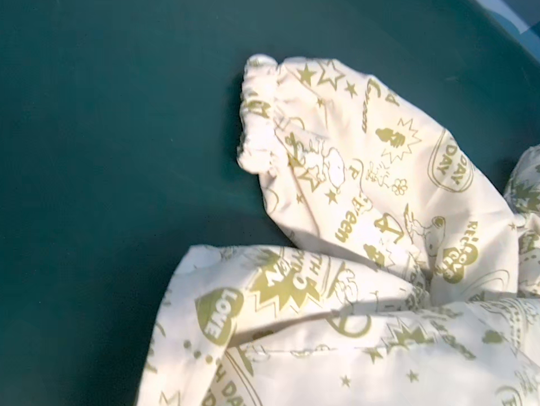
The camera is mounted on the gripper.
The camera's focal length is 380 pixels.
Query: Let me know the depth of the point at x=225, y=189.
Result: Roughly 27.6 centimeters.
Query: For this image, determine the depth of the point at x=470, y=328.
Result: Roughly 25.7 centimeters.
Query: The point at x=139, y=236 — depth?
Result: Roughly 22.8 centimeters.
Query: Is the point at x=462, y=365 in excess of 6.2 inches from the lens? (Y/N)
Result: Y.
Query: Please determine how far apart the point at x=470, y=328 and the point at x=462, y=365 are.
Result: Roughly 3.3 centimeters.
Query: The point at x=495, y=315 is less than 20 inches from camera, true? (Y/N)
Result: Y.
